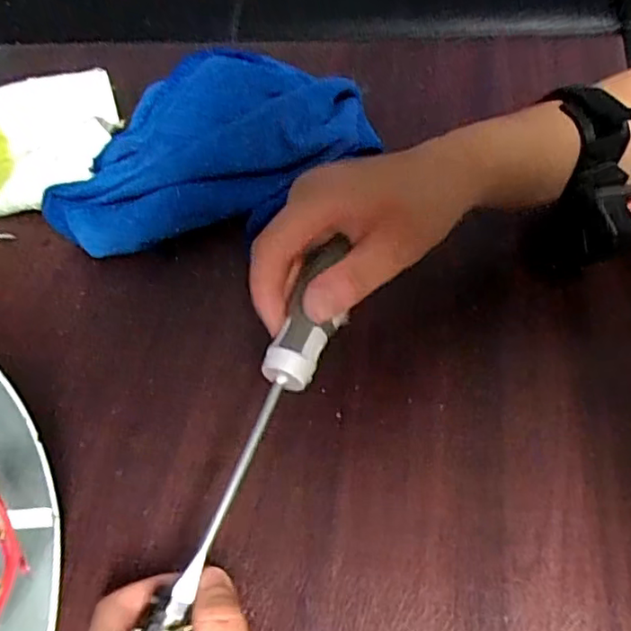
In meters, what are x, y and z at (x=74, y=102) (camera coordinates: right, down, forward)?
(-0.202, -0.179, 0.504)

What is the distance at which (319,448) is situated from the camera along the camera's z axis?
317 mm

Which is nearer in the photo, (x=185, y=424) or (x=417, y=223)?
(x=417, y=223)

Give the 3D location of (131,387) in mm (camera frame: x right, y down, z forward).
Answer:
(-108, 42, 353)

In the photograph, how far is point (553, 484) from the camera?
29.5 cm

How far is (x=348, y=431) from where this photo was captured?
32.2 cm

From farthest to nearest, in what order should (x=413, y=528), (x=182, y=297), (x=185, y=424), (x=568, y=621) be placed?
(x=182, y=297) → (x=185, y=424) → (x=413, y=528) → (x=568, y=621)

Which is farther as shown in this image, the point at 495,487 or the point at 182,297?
the point at 182,297

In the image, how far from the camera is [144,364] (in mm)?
362

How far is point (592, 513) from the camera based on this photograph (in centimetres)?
28.5

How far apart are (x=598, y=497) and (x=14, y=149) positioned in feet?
1.548

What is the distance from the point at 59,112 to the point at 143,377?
0.886 feet

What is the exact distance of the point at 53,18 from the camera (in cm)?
61.4

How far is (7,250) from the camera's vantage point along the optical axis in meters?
0.442

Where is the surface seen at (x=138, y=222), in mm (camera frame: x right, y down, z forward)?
(-120, -63, 408)

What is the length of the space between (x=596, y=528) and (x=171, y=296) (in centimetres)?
27.3

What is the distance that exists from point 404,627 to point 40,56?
65.5cm

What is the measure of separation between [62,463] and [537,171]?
0.987ft

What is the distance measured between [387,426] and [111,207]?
238 millimetres

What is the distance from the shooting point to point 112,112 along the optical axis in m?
0.508

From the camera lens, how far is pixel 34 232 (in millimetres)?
450

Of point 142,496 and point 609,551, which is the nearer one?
point 609,551

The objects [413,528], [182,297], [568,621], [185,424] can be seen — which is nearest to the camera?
[568,621]
